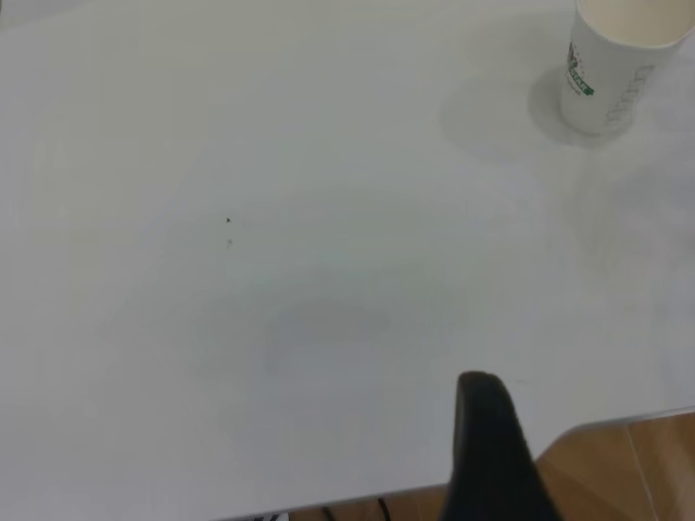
The wooden floor at pixel (630,468) is further than point (230,197) by how much? Tell me briefly. -> The wooden floor at pixel (630,468) sits 80 cm further back.
Point (377,77) is further than point (311,418) by how much? Tell me briefly. -> Point (377,77) sits 13 cm further back.
Point (500,56) is further than point (119,436) by how much? Tell me briefly. -> Point (500,56) sits 13 cm further back.
Please verify whether the lens is less than 110 cm from point (314,241). -> Yes
Tell me the distance from the viewpoint to point (103,142). Tell me briefly. -> I'd say 59 cm.
